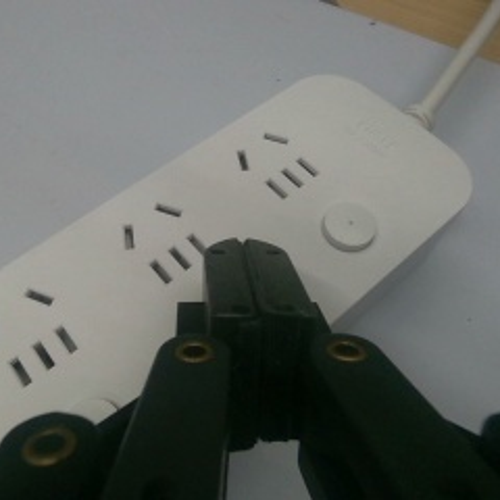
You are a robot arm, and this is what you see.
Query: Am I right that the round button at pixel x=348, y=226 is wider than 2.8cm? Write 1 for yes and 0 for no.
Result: 0
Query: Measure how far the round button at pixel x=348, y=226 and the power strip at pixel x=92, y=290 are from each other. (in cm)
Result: 7.1cm.
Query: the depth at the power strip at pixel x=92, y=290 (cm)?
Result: 11.8cm.
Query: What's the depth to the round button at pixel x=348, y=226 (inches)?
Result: 4.9in.
